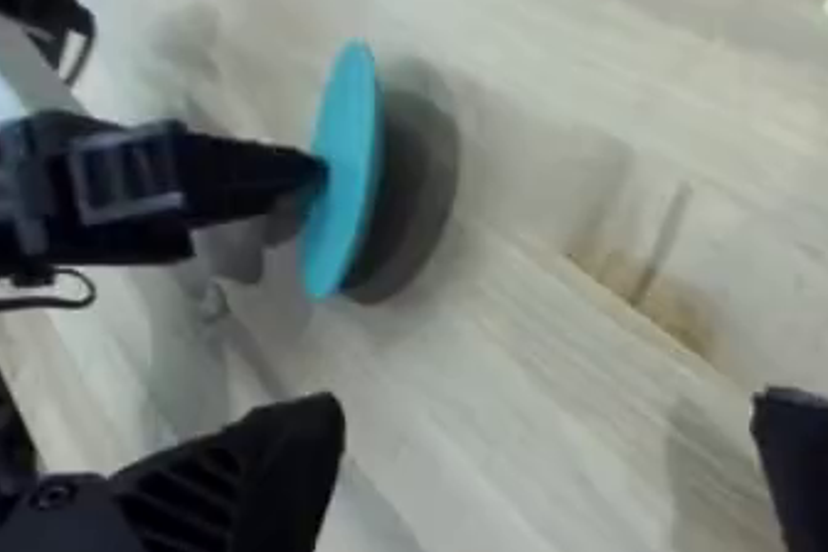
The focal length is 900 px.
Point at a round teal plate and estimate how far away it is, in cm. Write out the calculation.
Position in the image: (348, 136)
Endpoints: (331, 293), (358, 43)
Span in the image = sqrt((358 - 331)^2 + (293 - 43)^2) = 251 px
Real span: about 10.8 cm
Distance from the camera = focal length * real span / span in the image = 900 * 10.8 / 251 = 38.7 cm
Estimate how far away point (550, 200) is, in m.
0.34
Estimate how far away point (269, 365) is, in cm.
46.5
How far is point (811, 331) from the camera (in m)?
0.27
